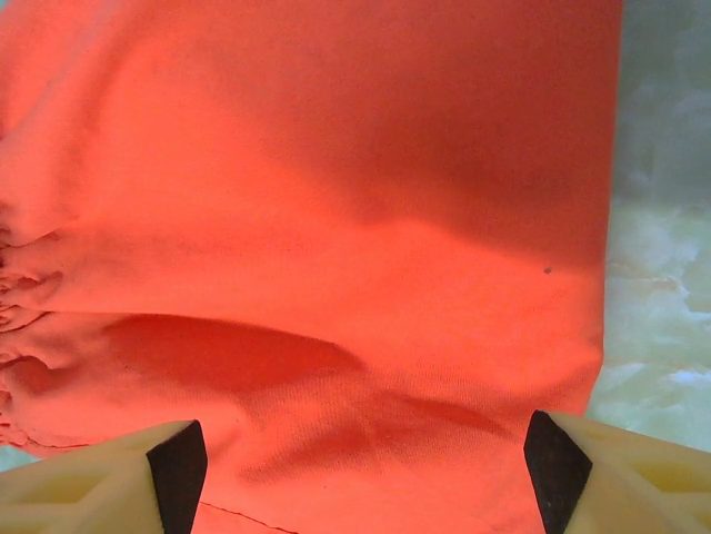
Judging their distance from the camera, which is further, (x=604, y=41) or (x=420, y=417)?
(x=420, y=417)

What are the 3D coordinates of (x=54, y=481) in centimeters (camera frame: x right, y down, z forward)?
(-4.9, 3.5, 7.0)

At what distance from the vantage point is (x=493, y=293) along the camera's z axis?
0.509ft

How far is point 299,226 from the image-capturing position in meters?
0.159

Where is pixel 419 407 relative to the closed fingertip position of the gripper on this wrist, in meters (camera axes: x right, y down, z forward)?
(0.021, 0.017, 0.071)

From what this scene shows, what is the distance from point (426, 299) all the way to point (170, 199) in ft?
0.348

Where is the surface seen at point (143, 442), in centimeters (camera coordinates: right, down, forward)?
(-4.0, 3.3, 8.0)

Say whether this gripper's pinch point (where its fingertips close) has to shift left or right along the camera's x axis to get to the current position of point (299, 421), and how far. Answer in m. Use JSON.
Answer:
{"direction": "left", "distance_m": 0.024}

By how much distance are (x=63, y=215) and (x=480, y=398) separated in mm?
185

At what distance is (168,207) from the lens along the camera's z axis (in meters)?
0.170

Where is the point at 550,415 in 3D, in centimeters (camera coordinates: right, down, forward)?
(3.8, 3.0, 8.6)

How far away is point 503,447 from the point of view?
16.0cm

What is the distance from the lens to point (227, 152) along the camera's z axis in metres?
0.156

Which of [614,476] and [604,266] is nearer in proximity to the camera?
[614,476]

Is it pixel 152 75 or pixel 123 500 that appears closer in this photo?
pixel 123 500

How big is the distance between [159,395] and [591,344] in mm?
165

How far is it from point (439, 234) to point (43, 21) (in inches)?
6.42

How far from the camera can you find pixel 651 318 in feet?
0.515

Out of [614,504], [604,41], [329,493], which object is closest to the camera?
[614,504]

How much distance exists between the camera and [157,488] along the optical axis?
2.92 inches

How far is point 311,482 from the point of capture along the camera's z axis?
15.9 cm

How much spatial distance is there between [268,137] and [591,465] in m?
0.132

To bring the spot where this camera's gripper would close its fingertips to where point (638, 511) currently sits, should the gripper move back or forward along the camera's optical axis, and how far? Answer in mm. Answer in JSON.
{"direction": "back", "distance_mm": 34}

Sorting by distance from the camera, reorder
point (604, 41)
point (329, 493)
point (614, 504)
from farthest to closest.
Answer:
point (329, 493), point (604, 41), point (614, 504)

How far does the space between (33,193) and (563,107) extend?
0.203 m

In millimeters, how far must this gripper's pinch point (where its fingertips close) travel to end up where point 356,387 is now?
74

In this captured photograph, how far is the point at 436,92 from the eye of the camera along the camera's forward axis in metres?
0.142
